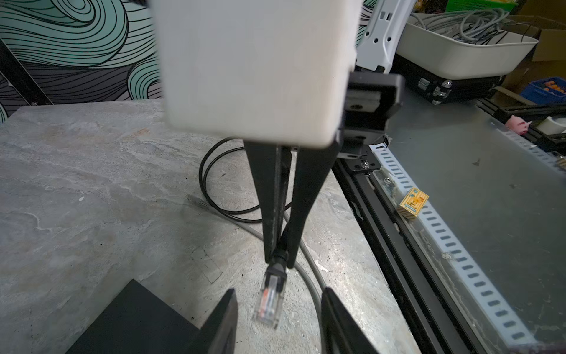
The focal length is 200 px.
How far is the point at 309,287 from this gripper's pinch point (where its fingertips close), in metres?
0.19

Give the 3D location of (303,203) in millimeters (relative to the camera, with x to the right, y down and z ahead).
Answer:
(13, 11, 107)

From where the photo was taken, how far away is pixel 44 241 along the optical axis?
0.958ft

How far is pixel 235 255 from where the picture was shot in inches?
11.38

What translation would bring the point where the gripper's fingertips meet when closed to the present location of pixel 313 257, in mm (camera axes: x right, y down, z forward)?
(51, 53, 198)

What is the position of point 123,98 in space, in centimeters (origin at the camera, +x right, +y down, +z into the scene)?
(-46.9, -23.6, 60.0)

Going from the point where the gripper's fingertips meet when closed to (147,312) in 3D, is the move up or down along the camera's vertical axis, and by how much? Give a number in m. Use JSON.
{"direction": "down", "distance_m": 0.085}

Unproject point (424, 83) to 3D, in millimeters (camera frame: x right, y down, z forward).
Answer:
(423, -265, 574)

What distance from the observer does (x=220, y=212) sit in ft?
1.09

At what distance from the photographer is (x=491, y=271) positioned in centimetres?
28.8

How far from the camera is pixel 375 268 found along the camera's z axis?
28.6 cm

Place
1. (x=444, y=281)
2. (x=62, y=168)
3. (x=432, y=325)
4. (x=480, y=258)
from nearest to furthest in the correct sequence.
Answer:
1. (x=432, y=325)
2. (x=444, y=281)
3. (x=480, y=258)
4. (x=62, y=168)

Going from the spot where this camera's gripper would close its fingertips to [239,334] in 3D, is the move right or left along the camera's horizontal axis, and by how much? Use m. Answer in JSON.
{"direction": "left", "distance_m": 0.045}

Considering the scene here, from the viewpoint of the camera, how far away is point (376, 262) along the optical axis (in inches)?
11.50

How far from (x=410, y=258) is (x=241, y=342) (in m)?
0.26

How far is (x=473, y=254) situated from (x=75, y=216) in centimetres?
62.7

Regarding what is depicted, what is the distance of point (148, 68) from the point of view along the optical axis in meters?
0.56

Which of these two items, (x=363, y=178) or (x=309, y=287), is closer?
(x=309, y=287)

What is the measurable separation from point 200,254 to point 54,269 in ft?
0.64

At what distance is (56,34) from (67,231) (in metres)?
0.49

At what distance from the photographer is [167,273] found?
0.890 ft

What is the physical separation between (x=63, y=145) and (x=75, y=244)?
0.847 feet

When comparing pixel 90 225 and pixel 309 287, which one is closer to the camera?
pixel 309 287

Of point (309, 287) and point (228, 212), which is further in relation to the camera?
point (228, 212)

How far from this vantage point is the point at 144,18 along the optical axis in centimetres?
48.9

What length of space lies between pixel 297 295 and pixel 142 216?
0.27 meters

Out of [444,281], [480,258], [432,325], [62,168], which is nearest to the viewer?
[432,325]
